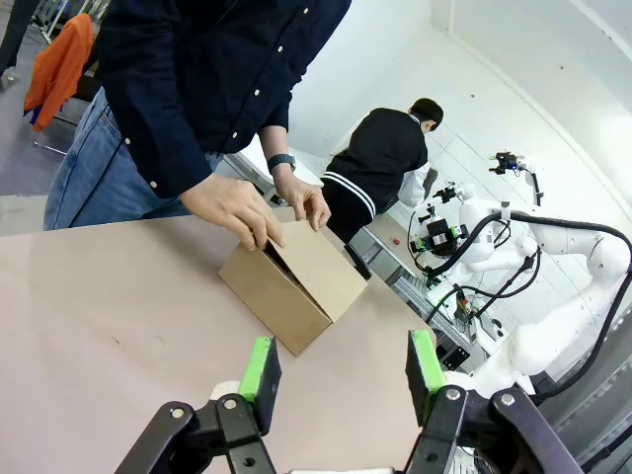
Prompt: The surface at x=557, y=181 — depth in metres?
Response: ~2.79 metres

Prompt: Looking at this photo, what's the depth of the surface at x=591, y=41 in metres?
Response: ~1.41 metres

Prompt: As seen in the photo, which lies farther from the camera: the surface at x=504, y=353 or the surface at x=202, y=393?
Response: the surface at x=504, y=353

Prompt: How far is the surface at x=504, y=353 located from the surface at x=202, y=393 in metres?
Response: ~0.80 metres

